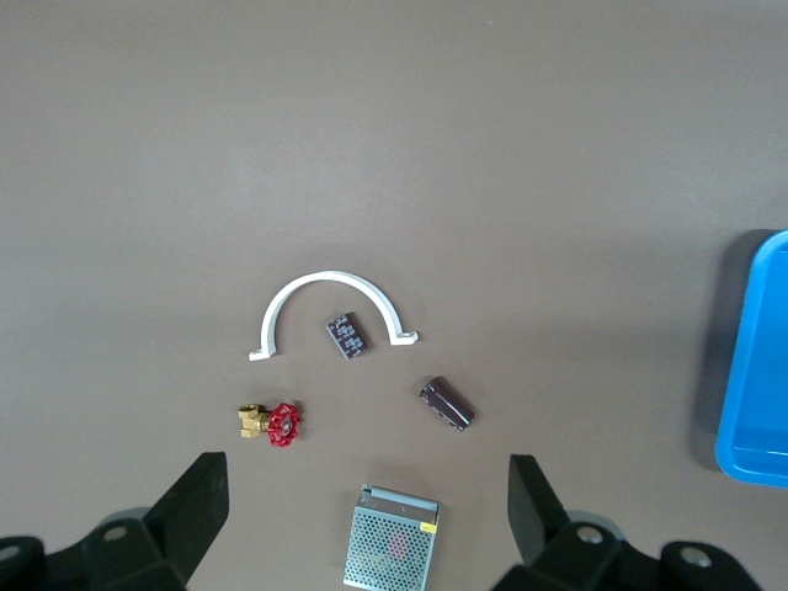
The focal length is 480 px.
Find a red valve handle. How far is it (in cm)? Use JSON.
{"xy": [286, 418], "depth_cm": 56.2}
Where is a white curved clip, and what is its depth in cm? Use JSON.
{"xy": [398, 337], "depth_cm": 53.2}
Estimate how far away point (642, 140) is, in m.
0.481
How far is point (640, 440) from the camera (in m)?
0.533
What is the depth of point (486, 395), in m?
0.552
